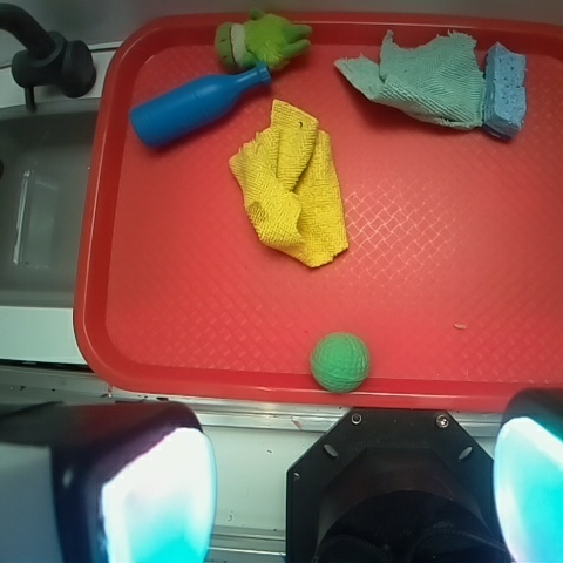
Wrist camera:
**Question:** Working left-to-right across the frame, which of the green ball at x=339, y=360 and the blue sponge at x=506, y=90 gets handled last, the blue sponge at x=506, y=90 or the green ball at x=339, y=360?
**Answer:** the blue sponge

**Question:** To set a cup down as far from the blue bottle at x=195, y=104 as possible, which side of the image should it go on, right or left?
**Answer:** right

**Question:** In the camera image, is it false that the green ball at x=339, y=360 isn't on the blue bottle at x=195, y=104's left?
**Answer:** no

